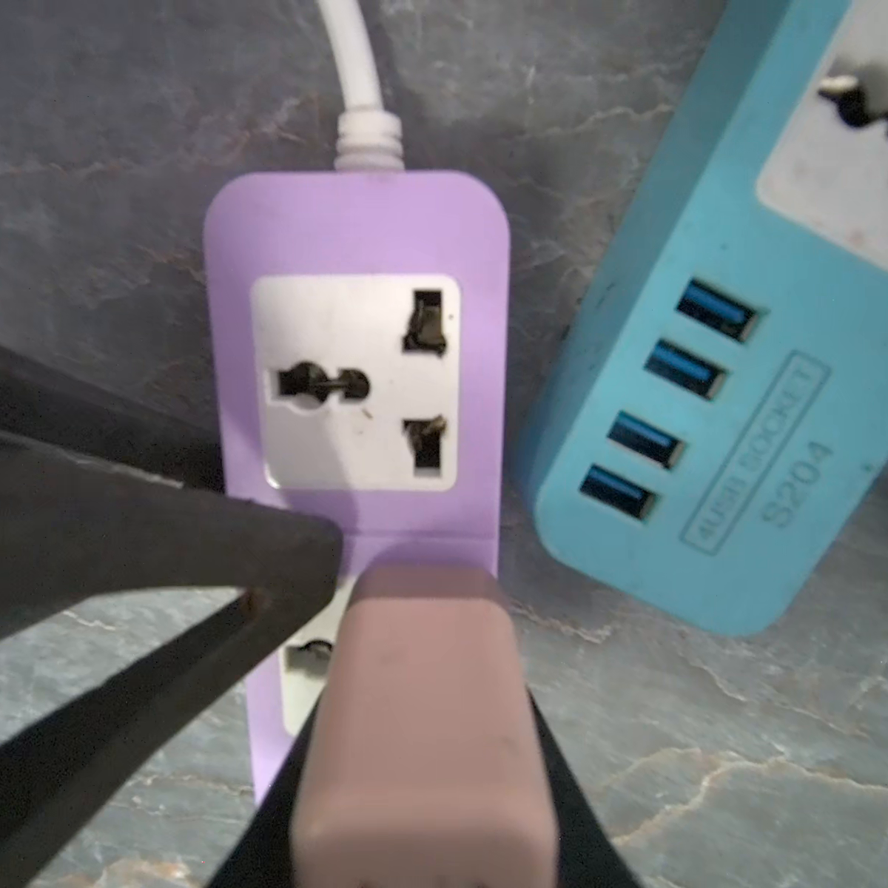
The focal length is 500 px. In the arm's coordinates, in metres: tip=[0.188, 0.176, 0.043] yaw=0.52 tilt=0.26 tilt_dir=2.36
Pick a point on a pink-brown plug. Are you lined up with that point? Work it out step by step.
Pink-brown plug: pixel (424, 731)
Where the gripper would land: (421, 611)
Offset right in the image ≈ 0.004 m
Offset up in the image ≈ 0.025 m, ignoring height (the point only appears below the landing spot because of the viewpoint)
Image right, in the arm's axes = (cos(yaw), sin(yaw)) = (cos(0.52), sin(0.52)) = (0.868, 0.497)
Image up, in the arm's axes = (-sin(yaw), cos(yaw)) = (-0.497, 0.868)
Move = offset right × image right + offset up × image up = 0.004 × (0.868, 0.497) + 0.025 × (-0.497, 0.868) = (-0.009, 0.024) m
New position = tip + move = (0.188, 0.176) + (-0.009, 0.024) = (0.179, 0.200) m
Distance to move = √((-0.009)² + 0.024²) = 0.026 m
Lined up (within 0.02 m)? 0.026 ≥ 0.02, so no
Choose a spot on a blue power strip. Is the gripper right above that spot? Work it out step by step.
Blue power strip: pixel (740, 430)
Where the gripper would land: (421, 611)
Offset right in the image ≈ 0.054 m
Offset up in the image ≈ 0.051 m
Image right, in the arm's axes = (cos(yaw), sin(yaw)) = (cos(0.52), sin(0.52)) = (0.868, 0.497)
Image up, in the arm's axes = (-sin(yaw), cos(yaw)) = (-0.497, 0.868)
Move = offset right × image right + offset up × image up = 0.054 × (0.868, 0.497) + 0.051 × (-0.497, 0.868) = (0.022, 0.071) m
New position = tip + move = (0.188, 0.176) + (0.022, 0.071) = (0.210, 0.247) m
Distance to move = √(0.022² + 0.071²) = 0.074 m
Lined up (within 0.02 m)? 0.074 ≥ 0.02, so no
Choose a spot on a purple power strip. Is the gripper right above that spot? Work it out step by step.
Purple power strip: pixel (355, 223)
Where the gripper would land: (421, 611)
Offset right in the image ≈ -0.007 m
Offset up in the image ≈ 0.081 m
Image right, in the arm's axes = (cos(yaw), sin(yaw)) = (cos(0.52), sin(0.52)) = (0.868, 0.497)
Image up, in the arm's axes = (-sin(yaw), cos(yaw)) = (-0.497, 0.868)
Move = offset right × image right + offset up × image up = -0.007 × (0.868, 0.497) + 0.081 × (-0.497, 0.868) = (-0.046, 0.067) m
New position = tip + move = (0.188, 0.176) + (-0.046, 0.067) = (0.142, 0.243) m
Distance to move = √((-0.046)² + 0.067²) = 0.081 m
Lined up (within 0.02 m)? 0.081 ≥ 0.02, so no
